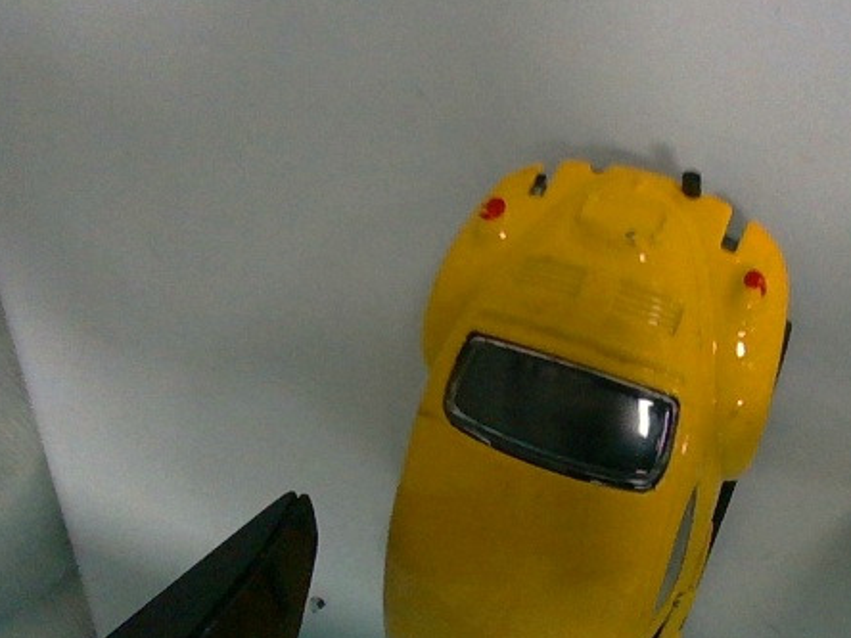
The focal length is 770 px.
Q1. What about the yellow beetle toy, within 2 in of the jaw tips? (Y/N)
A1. Y

